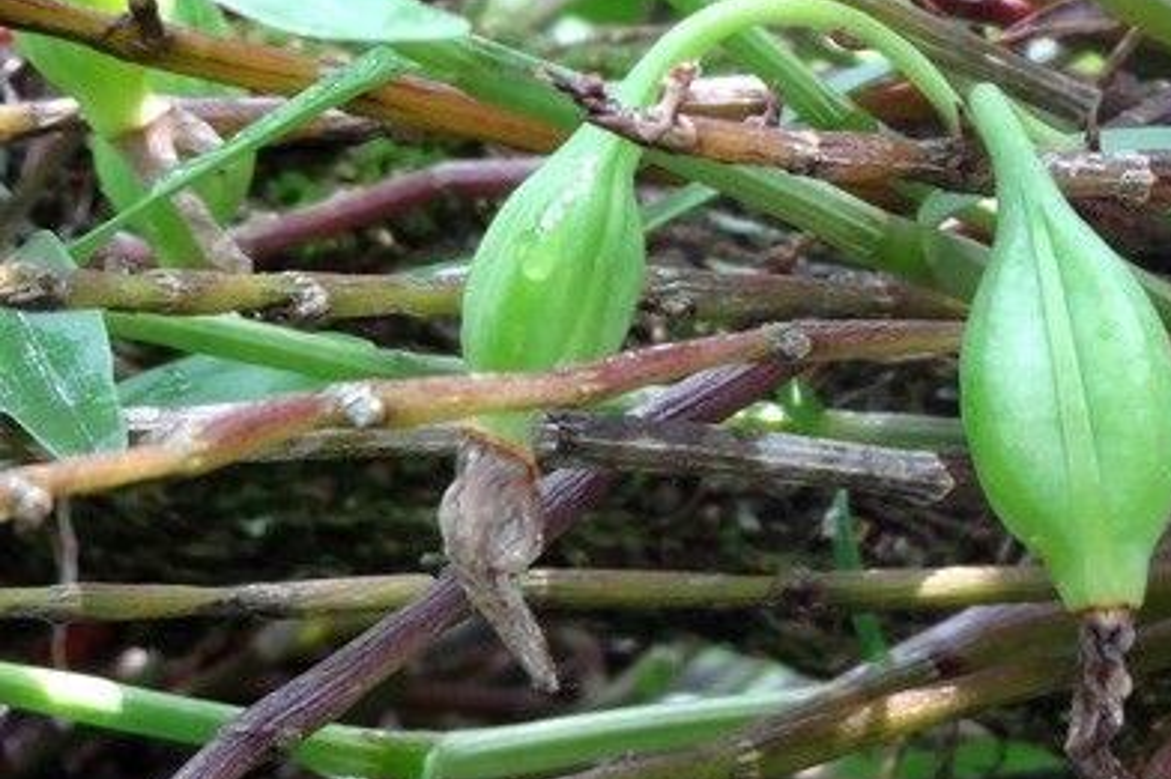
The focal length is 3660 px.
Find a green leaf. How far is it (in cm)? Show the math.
Pixel: (255, 138)
Edges: (73, 249), (395, 52)
Size in pixels = √((395 − 73)² + (249 − 52)²) = 377 px
Physical size ≈ 3.2 cm
Depth = focal length × physical size ÷ size in pixels = 3660 × 3.2 ÷ 377 = 31.1 cm
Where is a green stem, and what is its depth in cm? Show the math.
Pixel: (279, 347)
Edges: (109, 323), (461, 368)
Size in pixels = √((461 − 109)² + (368 − 323)²) = 355 px
Physical size ≈ 3.3 cm
Depth = focal length × physical size ÷ size in pixels = 3660 × 3.3 ÷ 355 = 34.0 cm
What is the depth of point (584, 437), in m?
0.319
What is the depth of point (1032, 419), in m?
0.286
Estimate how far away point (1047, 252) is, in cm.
29.1
